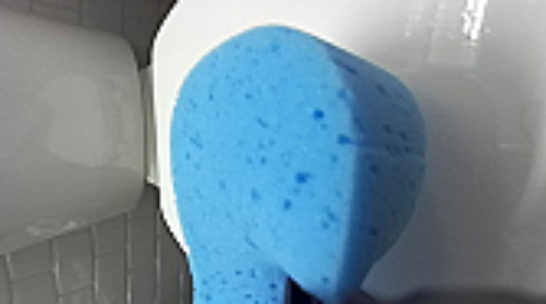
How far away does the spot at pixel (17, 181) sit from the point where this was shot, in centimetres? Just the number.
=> 35.6
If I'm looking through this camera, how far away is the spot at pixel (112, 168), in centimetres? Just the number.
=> 42.3
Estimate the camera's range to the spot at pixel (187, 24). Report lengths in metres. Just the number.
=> 0.360
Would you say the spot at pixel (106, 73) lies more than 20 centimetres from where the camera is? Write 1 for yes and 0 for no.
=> 1
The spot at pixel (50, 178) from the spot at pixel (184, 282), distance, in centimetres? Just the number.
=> 62.5
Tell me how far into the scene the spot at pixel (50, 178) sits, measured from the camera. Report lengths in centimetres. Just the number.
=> 37.8
